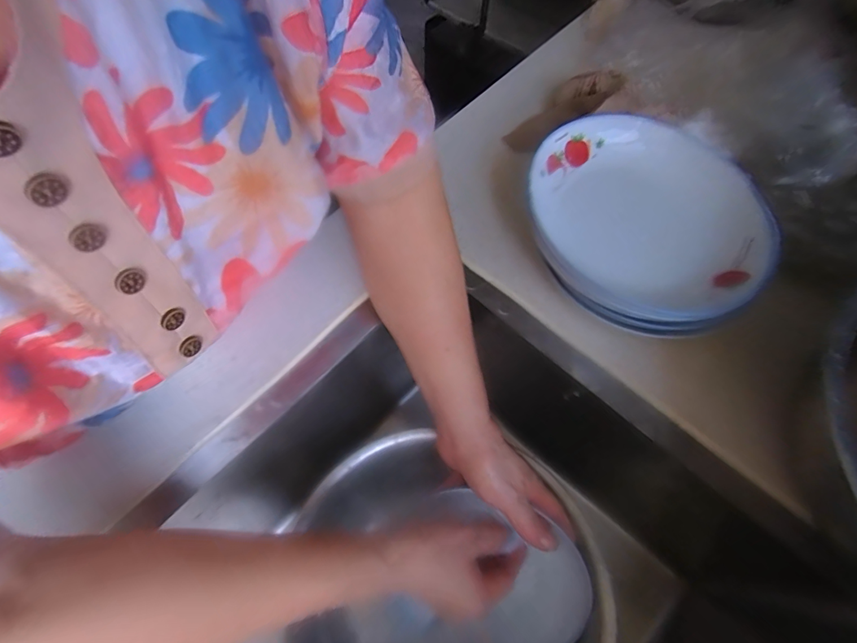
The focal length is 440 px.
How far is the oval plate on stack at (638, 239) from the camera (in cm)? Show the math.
Opposite edges: (533, 227), (778, 227)
True size ≈ 18.2 cm
Size in pixels = 778 - 533 = 245 px
Depth = focal length * true size / size in pixels = 440 * 18.2 / 245 = 32.7 cm
